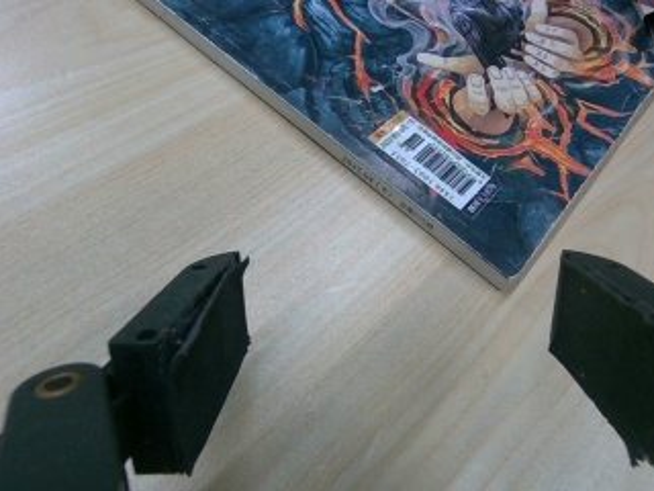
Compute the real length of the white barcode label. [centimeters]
3.8
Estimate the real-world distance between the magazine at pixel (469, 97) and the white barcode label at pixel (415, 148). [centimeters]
3.6
